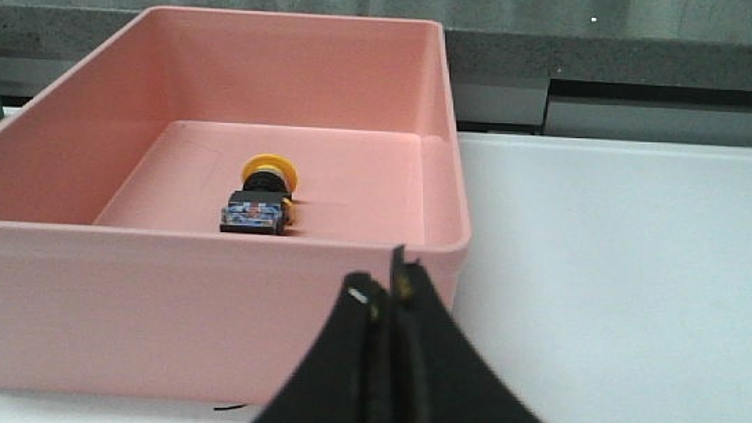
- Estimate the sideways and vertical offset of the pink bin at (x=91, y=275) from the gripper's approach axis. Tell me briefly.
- Shift 4.8 in to the left and 3.3 in down.
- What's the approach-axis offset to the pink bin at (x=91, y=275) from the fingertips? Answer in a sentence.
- The approach-axis offset between the TCP and the pink bin is 5.9 in.
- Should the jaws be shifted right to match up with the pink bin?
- no
